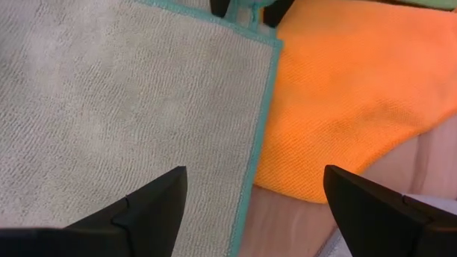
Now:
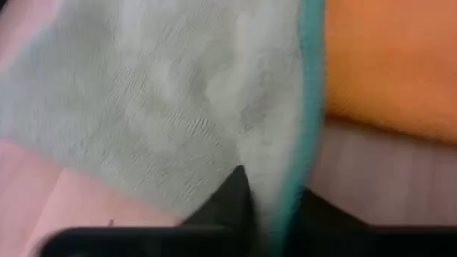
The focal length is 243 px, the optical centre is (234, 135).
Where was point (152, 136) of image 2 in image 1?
[72, 191]
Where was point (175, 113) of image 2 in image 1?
[97, 173]
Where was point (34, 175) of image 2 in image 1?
out of view
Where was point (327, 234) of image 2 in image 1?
on the gripper
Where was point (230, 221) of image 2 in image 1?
on the gripper
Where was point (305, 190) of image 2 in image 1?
on the gripper
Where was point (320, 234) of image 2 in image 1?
on the gripper
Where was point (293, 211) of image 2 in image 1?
on the gripper
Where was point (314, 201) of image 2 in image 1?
on the gripper
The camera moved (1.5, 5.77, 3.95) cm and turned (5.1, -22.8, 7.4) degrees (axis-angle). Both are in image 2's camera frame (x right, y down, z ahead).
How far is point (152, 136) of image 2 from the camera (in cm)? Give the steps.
Same point in image 1: (72, 191)
Lens distortion: small
Without the rotation = (72, 191) rotated by (-5.1, 22.8, -7.4) degrees = (193, 216)
Disparity in y = 216 - 136 = 80 px
Pixels from centre = 216 - 135 = 81 px
Depth = (focal length * move down - pixels from centre * move ahead) / disparity = (243 * 5.77 - 81 * 3.95) / 80 = (1402.11 - 319.95) / 80 = 1082.16 / 80 = 13.5 cm
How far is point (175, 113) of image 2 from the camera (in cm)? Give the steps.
Same point in image 1: (97, 173)
Lens distortion: small
Without the rotation = (97, 173) rotated by (-5.1, 22.8, -7.4) degrees = (211, 199)
Disparity in y = 199 - 113 = 86 px
Pixels from centre = 199 - 135 = 64 px
Depth = (focal length * move down - pixels from centre * move ahead) / disparity = (243 * 5.77 - 64 * 3.95) / 86 = (1402.11 - 252.8) / 86 = 1149.31 / 86 = 13.4 cm
